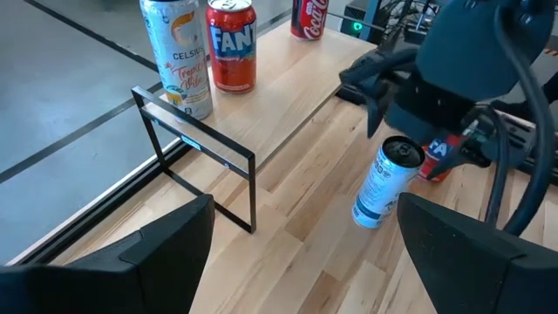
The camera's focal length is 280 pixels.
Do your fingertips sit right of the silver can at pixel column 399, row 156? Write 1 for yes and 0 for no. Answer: 0
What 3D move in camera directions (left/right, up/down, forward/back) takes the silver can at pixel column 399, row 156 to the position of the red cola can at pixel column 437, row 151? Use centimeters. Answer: right 11.4 cm; up 1.0 cm; forward 11.9 cm
